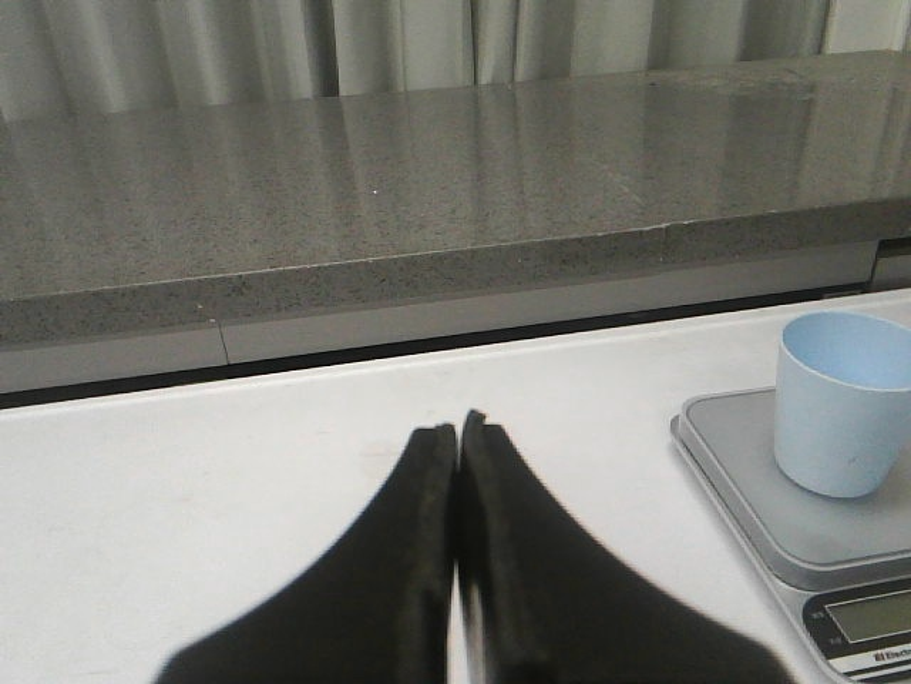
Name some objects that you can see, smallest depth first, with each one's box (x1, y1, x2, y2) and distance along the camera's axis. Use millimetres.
1. gray digital scale: [672, 389, 911, 683], 353 mm
2. light blue cup: [774, 312, 911, 497], 353 mm

